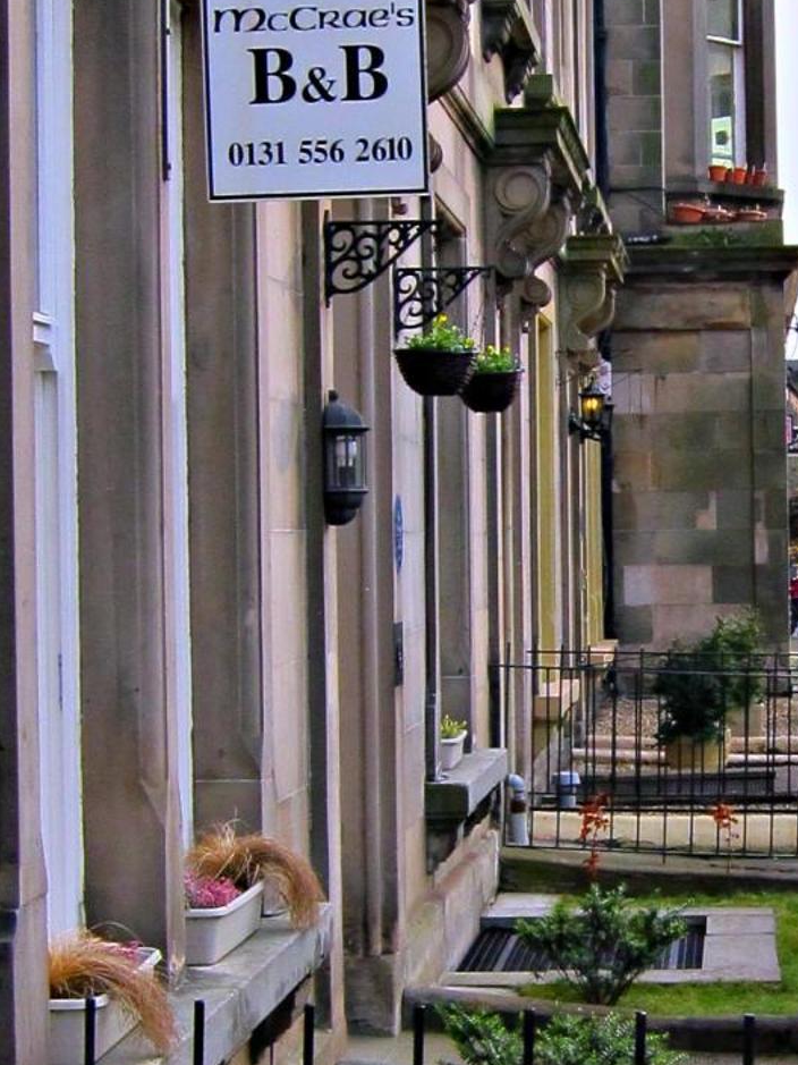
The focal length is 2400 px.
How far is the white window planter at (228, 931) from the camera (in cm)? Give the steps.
Opposite edges: (261, 883), (188, 967)
Real size ≈ 28.6 cm
Size in the image = √((261 - 188)² + (967 - 883)²) = 111 px
Depth = focal length × real size / size in the image = 2400 × 28.6 / 111 = 618.4 cm
